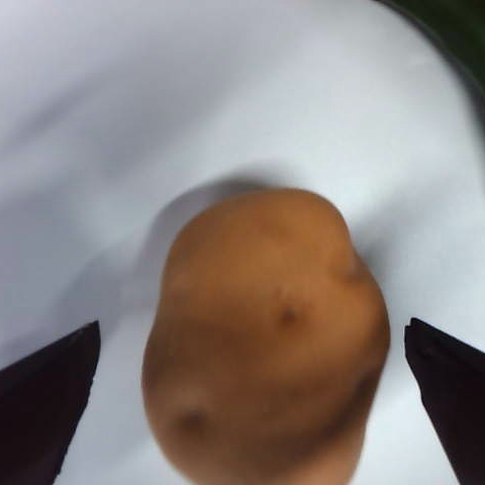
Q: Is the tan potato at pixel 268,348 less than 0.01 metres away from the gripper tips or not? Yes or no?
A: no
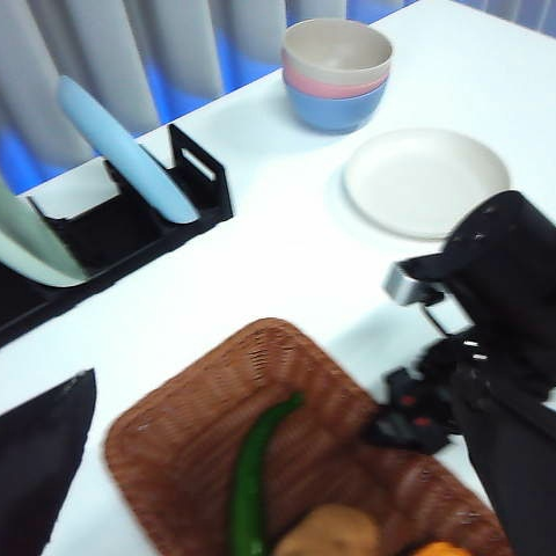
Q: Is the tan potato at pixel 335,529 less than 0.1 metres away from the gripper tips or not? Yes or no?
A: no
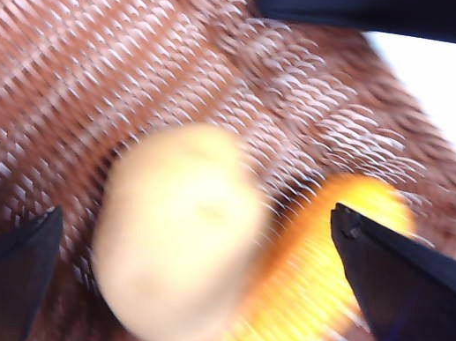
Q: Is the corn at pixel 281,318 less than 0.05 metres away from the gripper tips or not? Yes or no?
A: no
